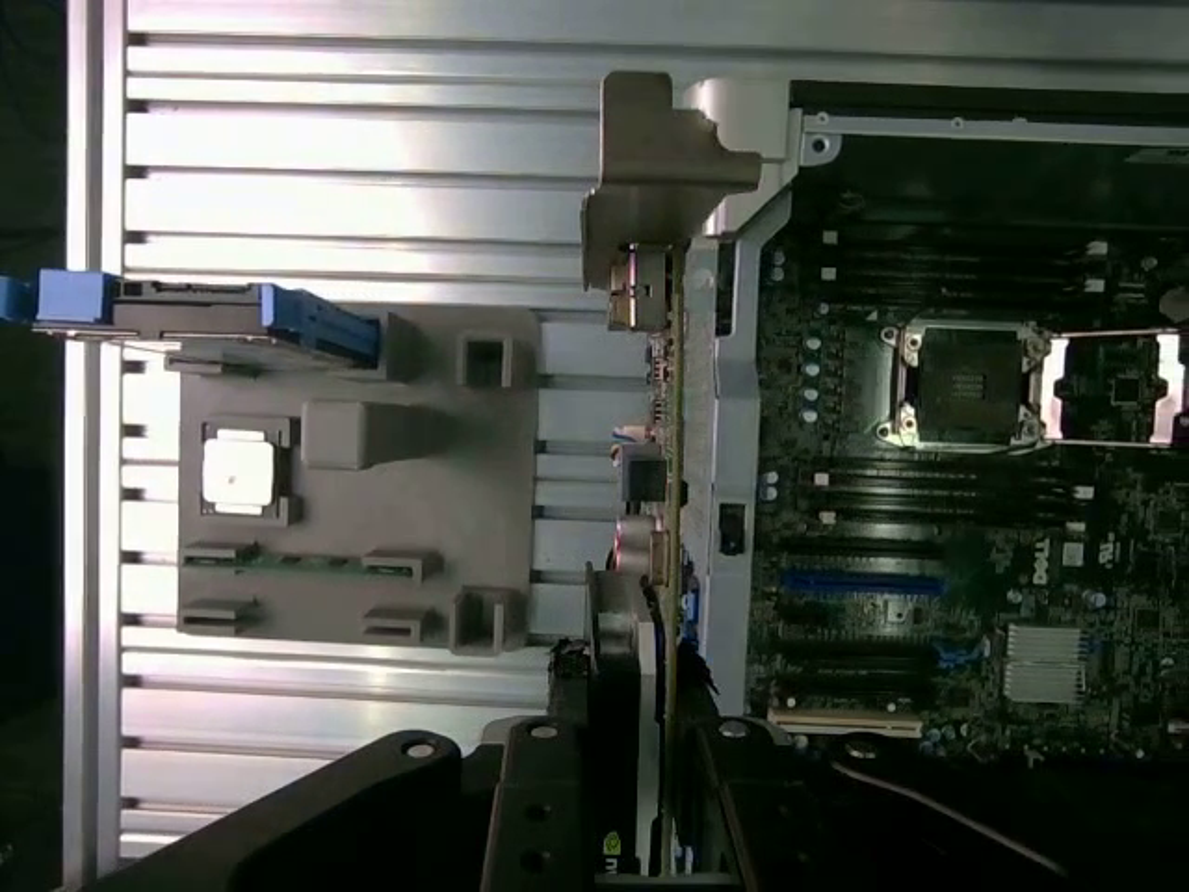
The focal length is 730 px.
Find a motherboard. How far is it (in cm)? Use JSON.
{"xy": [972, 595], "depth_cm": 42.3}
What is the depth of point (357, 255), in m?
0.446
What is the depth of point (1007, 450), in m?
0.414
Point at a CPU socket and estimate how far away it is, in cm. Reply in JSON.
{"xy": [963, 376], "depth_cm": 41.6}
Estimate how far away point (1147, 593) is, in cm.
42.1
